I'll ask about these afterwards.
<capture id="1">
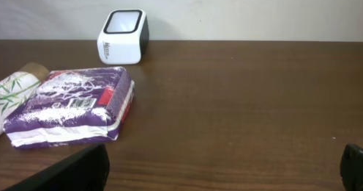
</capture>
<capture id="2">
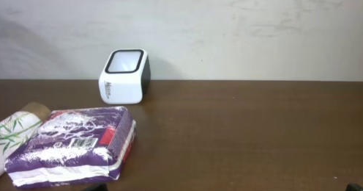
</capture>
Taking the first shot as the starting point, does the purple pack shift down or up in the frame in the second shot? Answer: Down.
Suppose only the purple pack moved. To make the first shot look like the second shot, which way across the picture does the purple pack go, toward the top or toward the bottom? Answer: Toward the bottom.
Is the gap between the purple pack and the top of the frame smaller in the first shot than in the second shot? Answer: Yes.
